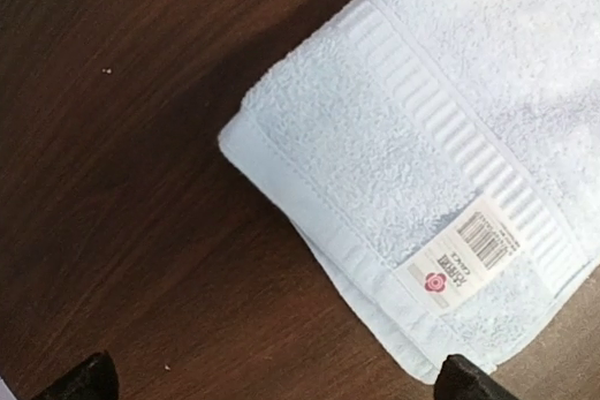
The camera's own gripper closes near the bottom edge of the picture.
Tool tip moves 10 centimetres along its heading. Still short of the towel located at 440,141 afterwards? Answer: no
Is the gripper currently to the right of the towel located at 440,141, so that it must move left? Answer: no
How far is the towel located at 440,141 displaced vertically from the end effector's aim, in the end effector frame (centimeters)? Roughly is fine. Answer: 4 centimetres up
